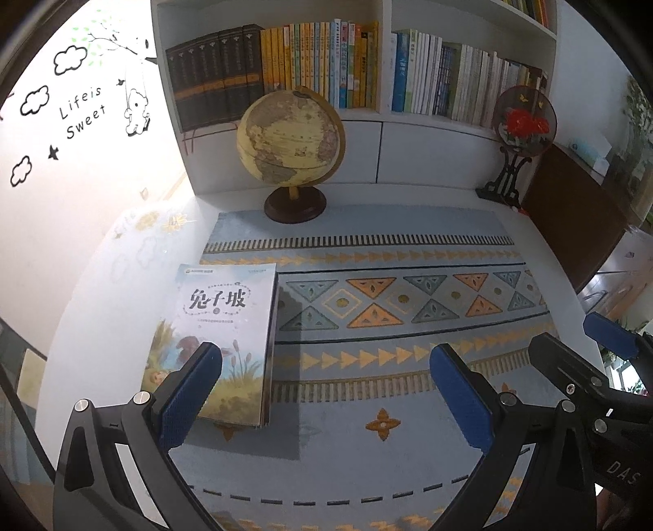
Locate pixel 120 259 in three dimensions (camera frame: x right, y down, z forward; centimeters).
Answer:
(-49.9, -3.0, 46.6)

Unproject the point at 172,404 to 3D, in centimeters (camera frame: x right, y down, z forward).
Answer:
(-5.1, 4.4, 6.4)

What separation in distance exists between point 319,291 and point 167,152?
2290 mm

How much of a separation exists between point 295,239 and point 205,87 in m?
0.421

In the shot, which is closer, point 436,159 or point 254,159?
point 254,159

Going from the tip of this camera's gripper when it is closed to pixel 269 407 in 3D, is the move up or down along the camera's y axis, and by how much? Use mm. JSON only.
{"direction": "down", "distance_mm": 135}

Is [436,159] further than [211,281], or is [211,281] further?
[436,159]

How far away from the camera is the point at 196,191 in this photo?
0.603 metres

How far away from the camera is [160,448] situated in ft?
0.148

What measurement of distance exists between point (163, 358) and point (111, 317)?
0.787ft

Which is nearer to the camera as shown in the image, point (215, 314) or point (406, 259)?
point (215, 314)

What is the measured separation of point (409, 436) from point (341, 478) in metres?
0.100

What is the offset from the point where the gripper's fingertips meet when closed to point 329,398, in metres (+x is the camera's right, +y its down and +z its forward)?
(0.008, 0.128, 0.163)

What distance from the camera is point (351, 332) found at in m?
0.353

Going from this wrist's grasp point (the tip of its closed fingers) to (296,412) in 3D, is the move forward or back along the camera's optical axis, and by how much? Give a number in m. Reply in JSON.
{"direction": "forward", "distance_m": 0.151}

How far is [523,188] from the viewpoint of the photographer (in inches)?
22.80

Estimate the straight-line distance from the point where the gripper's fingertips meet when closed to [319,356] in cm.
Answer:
21.6

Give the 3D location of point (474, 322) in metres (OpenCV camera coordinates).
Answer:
(0.250, 0.083, 0.355)

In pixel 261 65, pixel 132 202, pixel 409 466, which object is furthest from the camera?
pixel 132 202

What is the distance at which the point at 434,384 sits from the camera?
0.298 m

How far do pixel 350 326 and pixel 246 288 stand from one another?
0.158 meters

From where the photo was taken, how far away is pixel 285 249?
463 millimetres

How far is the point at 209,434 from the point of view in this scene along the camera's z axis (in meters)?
0.253

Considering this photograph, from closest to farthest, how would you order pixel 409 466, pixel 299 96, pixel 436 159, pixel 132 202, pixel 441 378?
pixel 441 378
pixel 409 466
pixel 299 96
pixel 436 159
pixel 132 202

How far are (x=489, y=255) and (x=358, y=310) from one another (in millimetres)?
321

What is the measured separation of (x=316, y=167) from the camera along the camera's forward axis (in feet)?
1.333

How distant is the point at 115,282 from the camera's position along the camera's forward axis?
420mm
